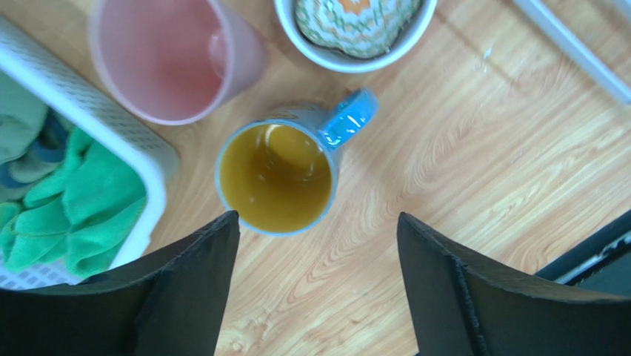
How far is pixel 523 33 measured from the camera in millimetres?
270

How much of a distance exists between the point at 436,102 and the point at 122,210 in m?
0.30

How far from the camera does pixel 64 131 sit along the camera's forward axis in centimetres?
29.8

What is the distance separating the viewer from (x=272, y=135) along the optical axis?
32.6cm

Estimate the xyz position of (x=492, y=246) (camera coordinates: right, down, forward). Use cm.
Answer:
(18.5, 7.0, 34.0)

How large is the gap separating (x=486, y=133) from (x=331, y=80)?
0.15 metres

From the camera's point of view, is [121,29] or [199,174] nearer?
[121,29]

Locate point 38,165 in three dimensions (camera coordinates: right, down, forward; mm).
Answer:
(-269, -15, 301)

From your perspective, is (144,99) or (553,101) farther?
(553,101)

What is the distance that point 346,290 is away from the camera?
0.38 meters

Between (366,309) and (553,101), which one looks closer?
(553,101)

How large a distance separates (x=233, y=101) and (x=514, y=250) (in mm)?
332

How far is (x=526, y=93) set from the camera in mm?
286

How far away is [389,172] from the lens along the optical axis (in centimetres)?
32.6

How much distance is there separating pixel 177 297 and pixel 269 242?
290mm

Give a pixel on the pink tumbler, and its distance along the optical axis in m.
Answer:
(167, 60), 0.246 m

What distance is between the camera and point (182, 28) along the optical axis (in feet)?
0.84

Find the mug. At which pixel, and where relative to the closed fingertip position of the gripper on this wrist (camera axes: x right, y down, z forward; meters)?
[276,177], offset (-0.044, -0.022, 0.179)

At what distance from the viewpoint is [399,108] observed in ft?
0.99
